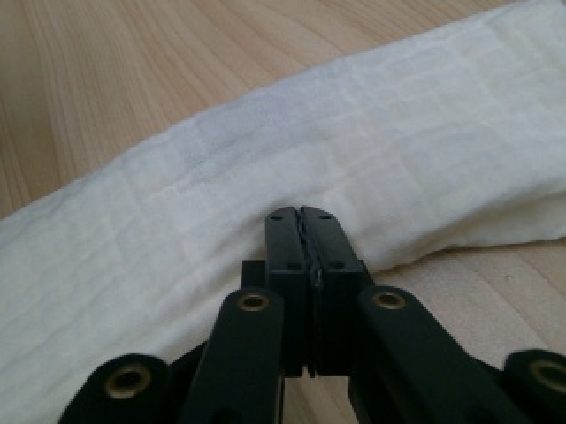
Input: Depth to pixel column 512, row 126, please.
(a) 225 mm
(b) 118 mm
Output: (b)
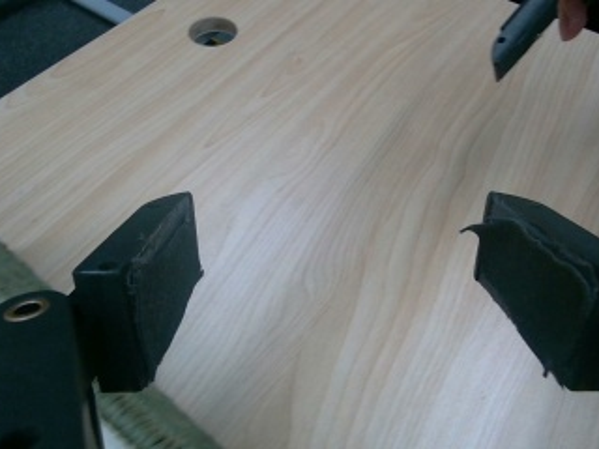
Input: Depth to pixel column 508, row 403, please.
(a) 889 mm
(b) 241 mm
(c) 463 mm
(d) 1708 mm
Output: (b)
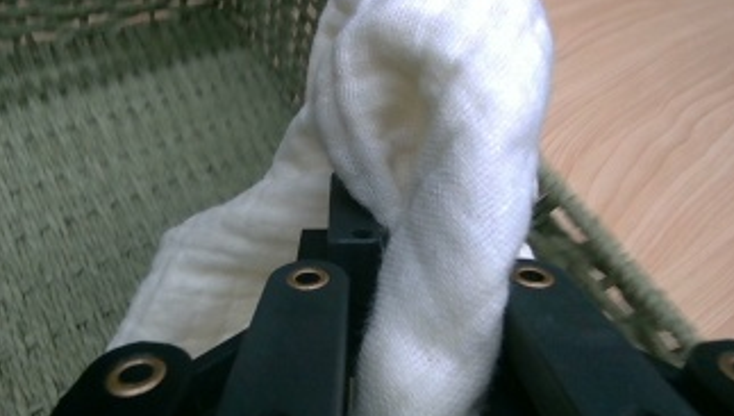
Input: Depth to pixel column 469, row 151, please.
(a) 73 mm
(b) 152 mm
Output: (a)
